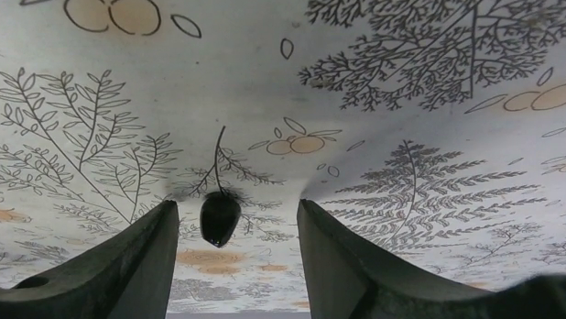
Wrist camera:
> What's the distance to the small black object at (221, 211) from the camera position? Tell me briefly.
The depth is 14.7 centimeters.
